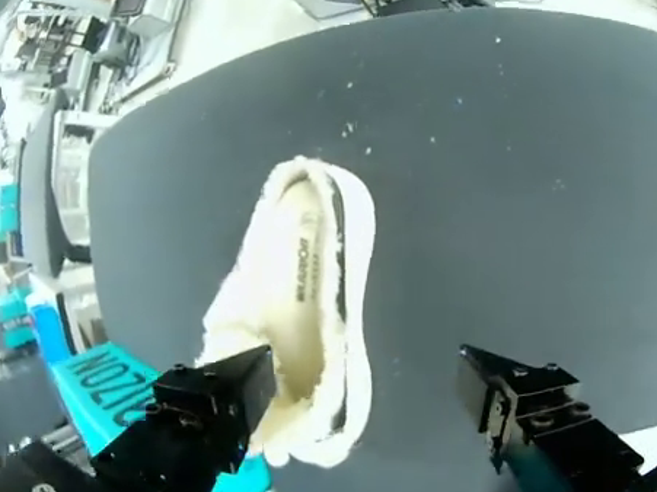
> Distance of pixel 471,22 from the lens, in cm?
17.4 cm
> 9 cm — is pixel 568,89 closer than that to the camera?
No
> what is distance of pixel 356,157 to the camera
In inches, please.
9.0 in
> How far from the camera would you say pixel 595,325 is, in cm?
16.1 cm
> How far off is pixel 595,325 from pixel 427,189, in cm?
17.0 cm
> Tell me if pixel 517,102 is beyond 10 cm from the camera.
Yes
